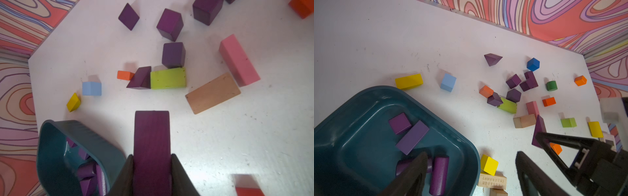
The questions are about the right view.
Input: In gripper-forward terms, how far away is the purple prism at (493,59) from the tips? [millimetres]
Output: 285 millimetres
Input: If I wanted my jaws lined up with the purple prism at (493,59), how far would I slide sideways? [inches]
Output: right by 2.6 inches
